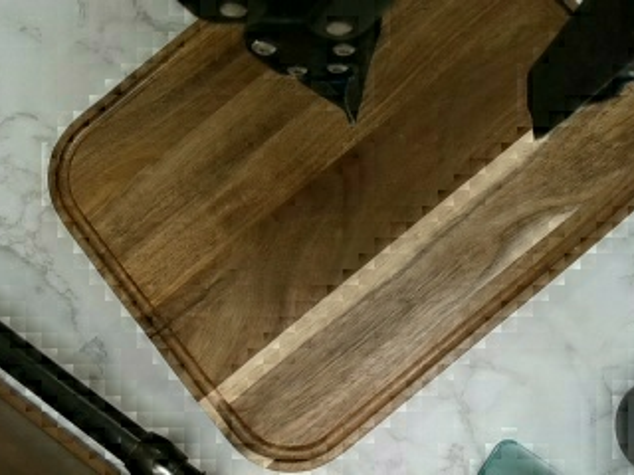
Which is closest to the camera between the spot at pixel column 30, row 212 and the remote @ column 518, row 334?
Not in frame

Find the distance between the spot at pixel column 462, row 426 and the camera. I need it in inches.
16.8

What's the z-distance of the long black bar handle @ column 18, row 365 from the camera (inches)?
14.6

